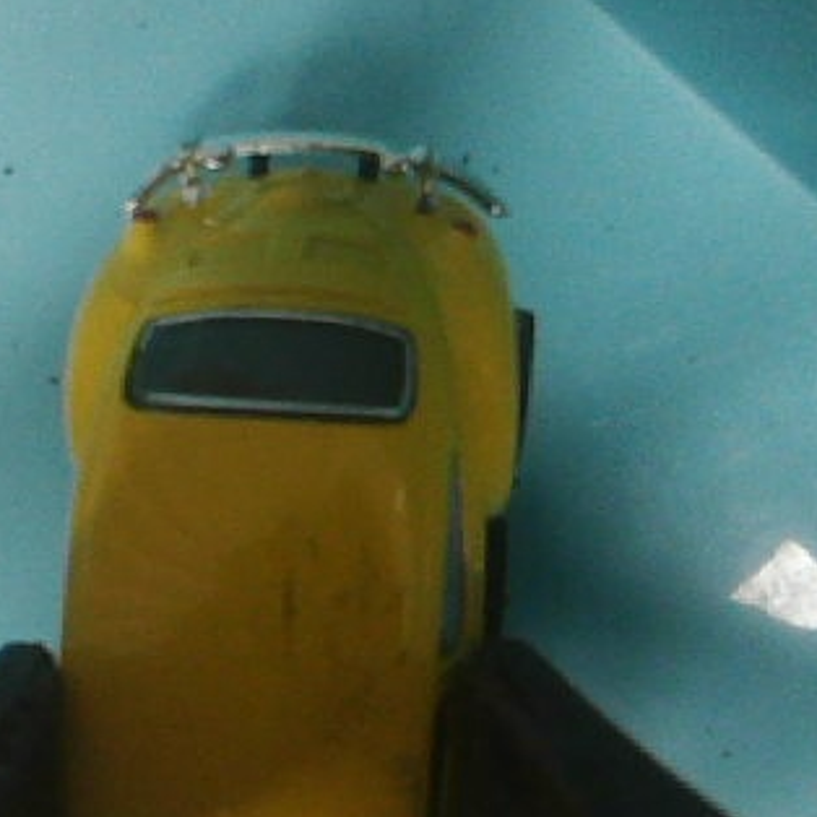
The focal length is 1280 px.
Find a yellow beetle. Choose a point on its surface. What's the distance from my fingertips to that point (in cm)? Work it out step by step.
Where the fingertips would meet: pixel (257, 801), depth ≈ 11.6 cm
Yellow beetle: pixel (303, 344), depth ≈ 11.1 cm
Ahead = object depth − fingertip depth = 11.1 − 11.6 = -0.5 cm
Right of the fingertips ≈ 0.4 cm
Down from the fingertips ≈ -4.1 cm
Total distance = √(ahead² + right² + down²) = √((-0.5)² + 0.4² + (-4.1)²) = 4.1 cm
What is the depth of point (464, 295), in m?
0.120
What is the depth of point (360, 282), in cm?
11.4
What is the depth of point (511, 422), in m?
0.122
